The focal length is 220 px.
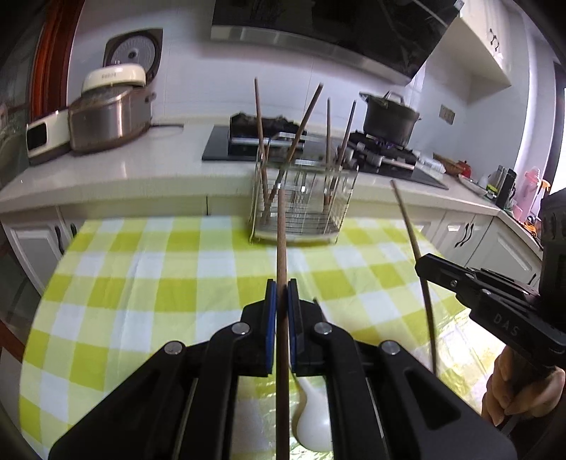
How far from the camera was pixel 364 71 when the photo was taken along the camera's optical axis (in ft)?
2.537

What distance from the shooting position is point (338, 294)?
30.4cm

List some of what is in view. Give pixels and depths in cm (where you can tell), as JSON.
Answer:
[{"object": "white spoon", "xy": [313, 425]}, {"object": "green checked tablecloth", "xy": [142, 283], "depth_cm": 25.7}, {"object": "brown chopstick", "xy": [281, 241], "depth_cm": 16.0}, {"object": "wire utensil basket", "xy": [304, 212]}, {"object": "white counter", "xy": [142, 156], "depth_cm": 40.9}, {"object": "rice cooker", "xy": [106, 117]}]

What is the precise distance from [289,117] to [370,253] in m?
0.735

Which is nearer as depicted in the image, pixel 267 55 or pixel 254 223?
pixel 254 223

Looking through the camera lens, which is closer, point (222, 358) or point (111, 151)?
point (222, 358)

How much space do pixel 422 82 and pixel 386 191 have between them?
102.3 cm

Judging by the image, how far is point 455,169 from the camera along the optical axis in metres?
0.915

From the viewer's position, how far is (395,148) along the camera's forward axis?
0.657m

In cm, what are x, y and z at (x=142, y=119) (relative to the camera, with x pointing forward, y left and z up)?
(52.2, 44.7, 36.2)

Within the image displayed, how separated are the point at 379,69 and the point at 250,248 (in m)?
0.958

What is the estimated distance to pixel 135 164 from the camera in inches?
14.40

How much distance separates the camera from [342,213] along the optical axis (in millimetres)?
366

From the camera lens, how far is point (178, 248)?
32.9 centimetres

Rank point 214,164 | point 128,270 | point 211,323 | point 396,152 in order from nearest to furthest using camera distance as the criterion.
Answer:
point 211,323, point 128,270, point 214,164, point 396,152

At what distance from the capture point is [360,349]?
2.77 inches

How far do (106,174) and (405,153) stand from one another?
88.2 cm

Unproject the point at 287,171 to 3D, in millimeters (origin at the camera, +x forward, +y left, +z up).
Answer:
(293, -8, 85)
